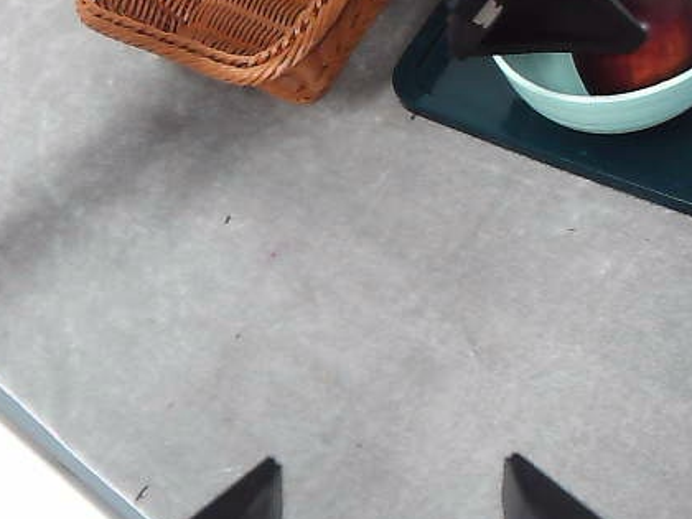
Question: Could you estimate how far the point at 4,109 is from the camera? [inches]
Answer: 22.6 inches

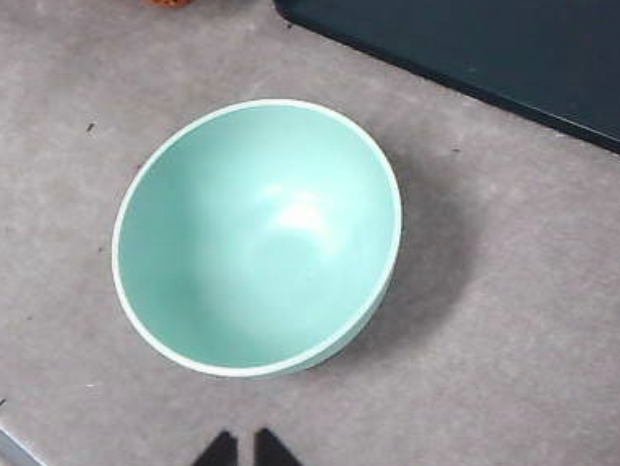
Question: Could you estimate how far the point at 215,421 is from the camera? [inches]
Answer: 12.5 inches

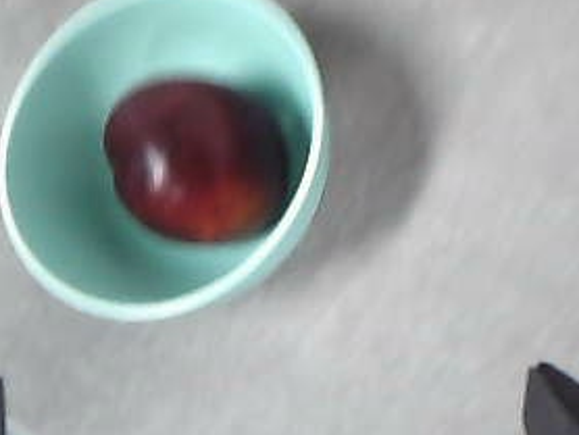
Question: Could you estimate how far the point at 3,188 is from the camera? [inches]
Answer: 12.2 inches

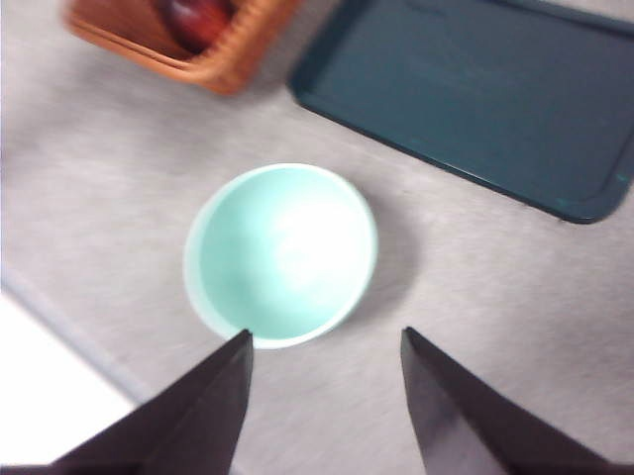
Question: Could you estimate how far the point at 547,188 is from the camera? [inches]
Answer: 11.9 inches

